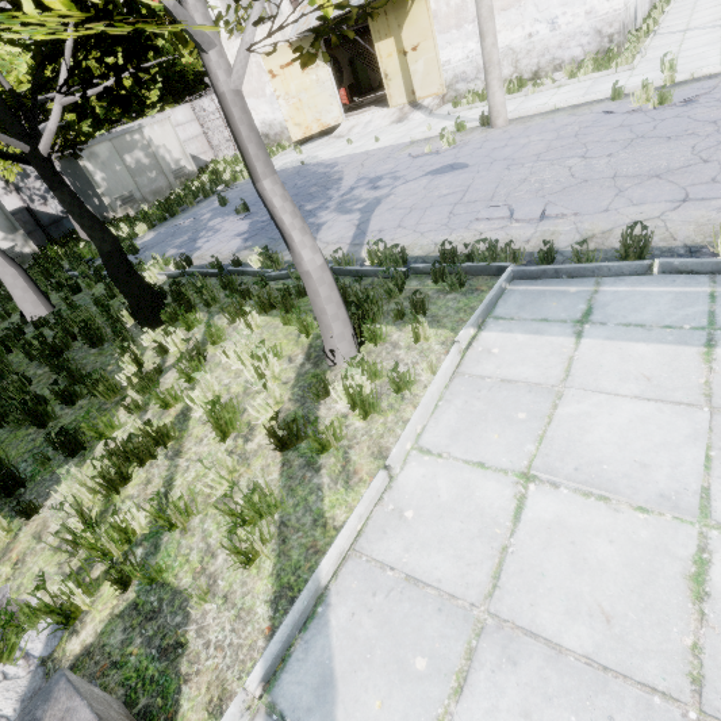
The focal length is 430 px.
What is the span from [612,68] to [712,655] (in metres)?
16.0

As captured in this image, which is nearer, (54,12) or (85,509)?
(54,12)

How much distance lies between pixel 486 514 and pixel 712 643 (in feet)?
4.19

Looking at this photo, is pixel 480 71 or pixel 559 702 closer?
pixel 559 702

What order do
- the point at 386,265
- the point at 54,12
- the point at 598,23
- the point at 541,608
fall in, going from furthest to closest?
1. the point at 598,23
2. the point at 386,265
3. the point at 54,12
4. the point at 541,608

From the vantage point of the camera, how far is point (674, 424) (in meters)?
3.18

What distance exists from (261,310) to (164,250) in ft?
24.9

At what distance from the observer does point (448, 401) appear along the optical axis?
13.5ft

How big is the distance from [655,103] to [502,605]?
36.0 ft

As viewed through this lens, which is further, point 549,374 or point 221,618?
point 549,374

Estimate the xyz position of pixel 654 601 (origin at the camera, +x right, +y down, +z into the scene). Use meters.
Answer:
(1.60, 1.31, 2.43)

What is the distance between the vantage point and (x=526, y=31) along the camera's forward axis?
15.4 m

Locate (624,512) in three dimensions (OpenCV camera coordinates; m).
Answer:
(1.69, 0.97, 2.84)

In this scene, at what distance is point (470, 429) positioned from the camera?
12.4 feet

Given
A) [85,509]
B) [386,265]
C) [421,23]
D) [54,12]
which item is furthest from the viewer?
[421,23]

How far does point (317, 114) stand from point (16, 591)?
22042 mm

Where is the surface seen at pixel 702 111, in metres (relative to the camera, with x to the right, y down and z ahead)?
(6.47, -4.72, 8.06)

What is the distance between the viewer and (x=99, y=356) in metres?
7.72

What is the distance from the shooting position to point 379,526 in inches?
130

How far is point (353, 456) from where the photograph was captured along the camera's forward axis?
3936 mm

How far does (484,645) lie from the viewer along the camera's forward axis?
8.23 feet

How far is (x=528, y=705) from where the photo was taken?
7.40 feet

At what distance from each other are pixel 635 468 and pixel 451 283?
3.19 metres
